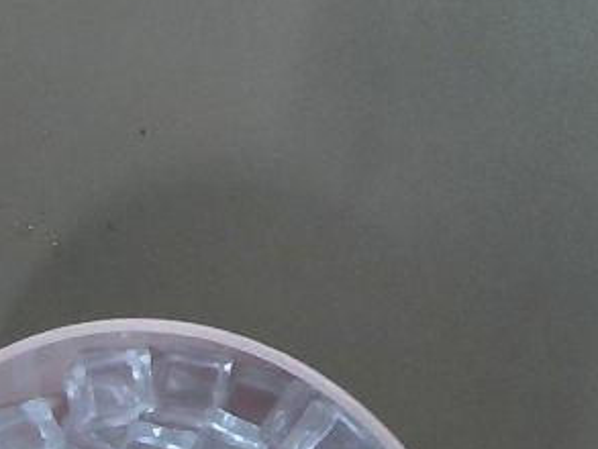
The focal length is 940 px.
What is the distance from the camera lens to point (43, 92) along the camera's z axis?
1.273 feet

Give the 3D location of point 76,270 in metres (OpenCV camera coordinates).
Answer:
(-0.087, 0.018, 0.381)

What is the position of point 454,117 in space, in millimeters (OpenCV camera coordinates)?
(58, -40, 348)

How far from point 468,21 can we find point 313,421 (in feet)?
0.53

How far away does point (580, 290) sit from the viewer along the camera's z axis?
33.5 centimetres

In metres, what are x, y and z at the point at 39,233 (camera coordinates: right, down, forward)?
(-0.103, 0.003, 0.385)

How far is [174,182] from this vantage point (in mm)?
373

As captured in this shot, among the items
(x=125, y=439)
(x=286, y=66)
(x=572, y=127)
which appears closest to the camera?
(x=125, y=439)

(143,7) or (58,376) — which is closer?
(58,376)

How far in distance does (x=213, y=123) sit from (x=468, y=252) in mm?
111

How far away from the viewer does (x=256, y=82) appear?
0.37m

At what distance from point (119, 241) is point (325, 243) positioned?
0.08 m

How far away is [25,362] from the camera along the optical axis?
0.958 feet

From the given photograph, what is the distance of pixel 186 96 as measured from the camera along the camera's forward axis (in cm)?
37.3

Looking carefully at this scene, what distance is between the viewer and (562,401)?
0.34m

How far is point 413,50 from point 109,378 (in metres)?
0.16

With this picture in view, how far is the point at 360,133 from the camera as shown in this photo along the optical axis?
35.6 centimetres

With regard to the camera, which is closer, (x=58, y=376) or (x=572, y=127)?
(x=58, y=376)

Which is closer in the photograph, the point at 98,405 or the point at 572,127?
the point at 98,405

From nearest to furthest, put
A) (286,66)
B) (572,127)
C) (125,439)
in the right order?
(125,439) < (572,127) < (286,66)

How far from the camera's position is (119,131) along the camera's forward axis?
37.9 centimetres

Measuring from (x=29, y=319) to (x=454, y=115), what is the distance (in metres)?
0.18

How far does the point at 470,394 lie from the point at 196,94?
6.10 inches
